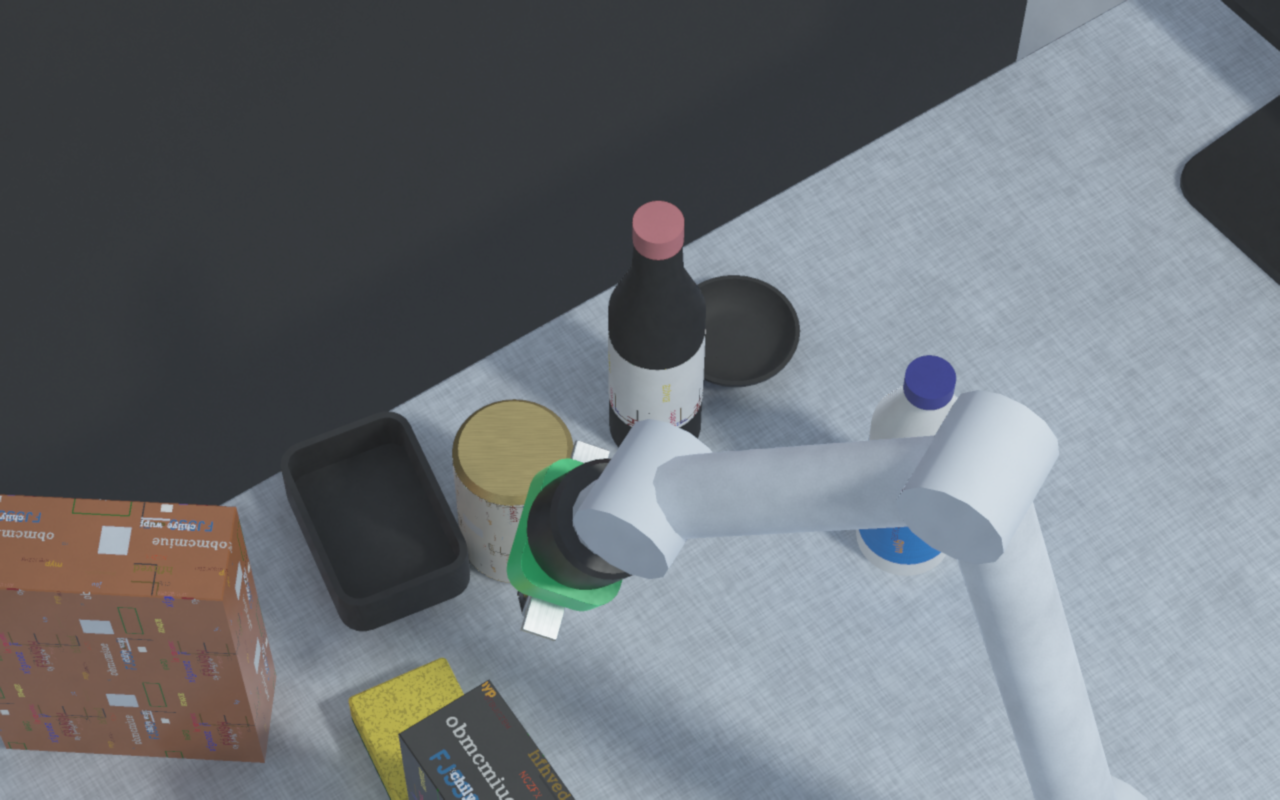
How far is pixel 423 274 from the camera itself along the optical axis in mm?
2486

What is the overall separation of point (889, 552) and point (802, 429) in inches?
4.67

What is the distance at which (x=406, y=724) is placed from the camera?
174.6 centimetres

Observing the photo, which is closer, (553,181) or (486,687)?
(486,687)

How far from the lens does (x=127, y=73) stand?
2049mm

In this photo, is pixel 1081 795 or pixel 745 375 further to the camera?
pixel 745 375

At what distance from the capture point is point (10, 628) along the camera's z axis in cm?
162.3

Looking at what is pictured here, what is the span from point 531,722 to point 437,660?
7.0 centimetres

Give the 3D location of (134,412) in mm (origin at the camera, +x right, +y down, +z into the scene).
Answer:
(-415, 10, 2383)

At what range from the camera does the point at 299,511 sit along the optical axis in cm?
181.3

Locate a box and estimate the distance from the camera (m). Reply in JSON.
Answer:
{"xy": [131, 631], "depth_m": 1.617}

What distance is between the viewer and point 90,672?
1.666m

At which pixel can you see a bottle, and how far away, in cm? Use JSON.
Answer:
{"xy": [656, 330], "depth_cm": 174.5}

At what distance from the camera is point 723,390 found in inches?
74.88

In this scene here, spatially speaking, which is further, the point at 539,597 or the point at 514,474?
the point at 514,474

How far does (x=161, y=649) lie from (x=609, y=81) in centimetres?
92.5

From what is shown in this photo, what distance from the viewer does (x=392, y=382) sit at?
259.3 centimetres

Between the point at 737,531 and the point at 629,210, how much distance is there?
47.92 inches

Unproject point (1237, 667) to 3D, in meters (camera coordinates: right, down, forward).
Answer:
(0.371, 0.166, 1.800)
